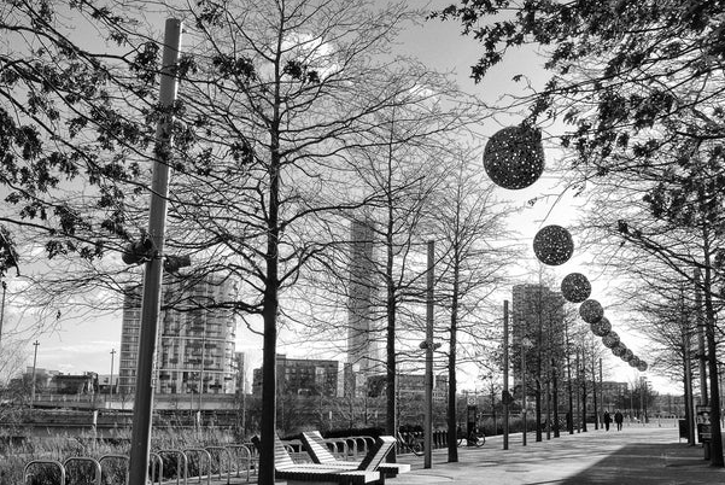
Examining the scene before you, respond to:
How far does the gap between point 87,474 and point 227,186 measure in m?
6.96

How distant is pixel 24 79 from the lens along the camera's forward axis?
6244 mm

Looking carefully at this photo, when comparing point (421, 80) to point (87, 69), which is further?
point (421, 80)

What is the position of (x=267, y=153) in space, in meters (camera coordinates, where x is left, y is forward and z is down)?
(1.57, 12.09, -1.46)

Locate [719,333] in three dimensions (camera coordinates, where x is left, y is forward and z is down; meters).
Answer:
(-7.47, 15.31, 1.90)

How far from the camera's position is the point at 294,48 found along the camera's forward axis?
12.0 m

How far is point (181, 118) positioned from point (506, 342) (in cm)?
2086

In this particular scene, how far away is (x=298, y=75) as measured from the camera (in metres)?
6.42

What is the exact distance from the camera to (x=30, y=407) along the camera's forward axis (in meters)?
57.1

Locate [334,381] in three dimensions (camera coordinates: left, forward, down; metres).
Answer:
(2.83, 75.60, 14.24)

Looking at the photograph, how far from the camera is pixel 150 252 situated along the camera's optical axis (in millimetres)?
7324

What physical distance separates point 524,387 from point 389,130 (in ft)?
91.6

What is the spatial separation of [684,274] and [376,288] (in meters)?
9.31

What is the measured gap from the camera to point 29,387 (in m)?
80.2

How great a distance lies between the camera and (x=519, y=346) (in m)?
39.2

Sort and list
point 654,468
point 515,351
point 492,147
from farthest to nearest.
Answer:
point 515,351
point 654,468
point 492,147

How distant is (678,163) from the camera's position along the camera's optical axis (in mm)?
6725

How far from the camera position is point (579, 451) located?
94.6 feet

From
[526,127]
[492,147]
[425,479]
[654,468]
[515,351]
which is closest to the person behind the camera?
[526,127]

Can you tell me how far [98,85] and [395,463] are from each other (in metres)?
14.1

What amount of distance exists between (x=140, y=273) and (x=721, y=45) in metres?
9.71

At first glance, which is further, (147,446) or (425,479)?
(425,479)

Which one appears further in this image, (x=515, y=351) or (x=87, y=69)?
(x=515, y=351)
